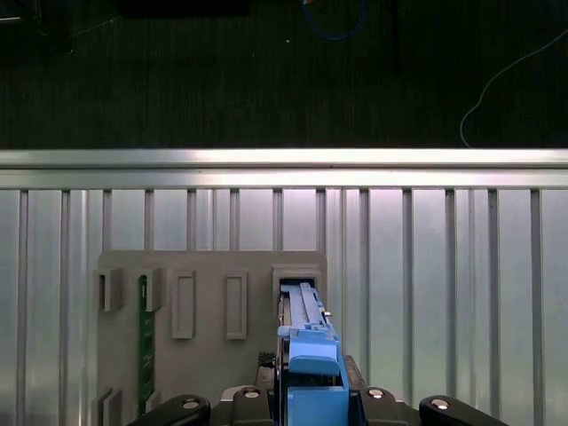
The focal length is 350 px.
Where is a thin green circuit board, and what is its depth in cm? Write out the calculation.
Location: (145, 317)
Edge pixels: (145, 276), (145, 404)
Span in the image = 404 - 276 = 128 px
Physical span ≈ 10.8 cm
Depth = focal length * physical span / span in the image = 350 * 10.8 / 128 = 29.5 cm
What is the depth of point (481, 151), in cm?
32.1
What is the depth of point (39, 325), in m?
0.322
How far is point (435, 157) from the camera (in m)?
0.322
